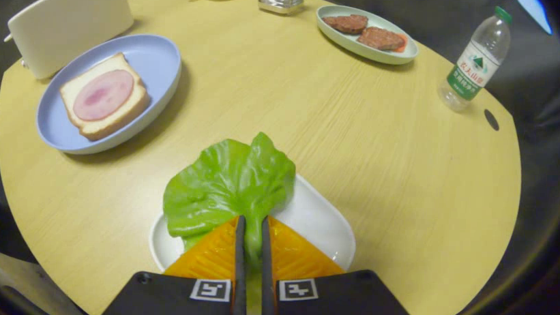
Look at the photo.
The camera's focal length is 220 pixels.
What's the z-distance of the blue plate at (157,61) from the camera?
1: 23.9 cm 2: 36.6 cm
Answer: 1
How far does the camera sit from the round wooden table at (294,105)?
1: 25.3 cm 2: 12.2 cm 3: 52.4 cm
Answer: 1
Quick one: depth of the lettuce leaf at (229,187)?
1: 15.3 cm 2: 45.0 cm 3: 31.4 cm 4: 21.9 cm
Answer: 1
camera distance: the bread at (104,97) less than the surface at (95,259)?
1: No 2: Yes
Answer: 1
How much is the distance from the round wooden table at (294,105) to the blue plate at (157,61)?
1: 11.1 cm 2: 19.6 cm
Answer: 2
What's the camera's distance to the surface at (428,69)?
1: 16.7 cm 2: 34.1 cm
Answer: 2
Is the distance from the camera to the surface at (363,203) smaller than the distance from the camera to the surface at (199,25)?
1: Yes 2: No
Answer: 1
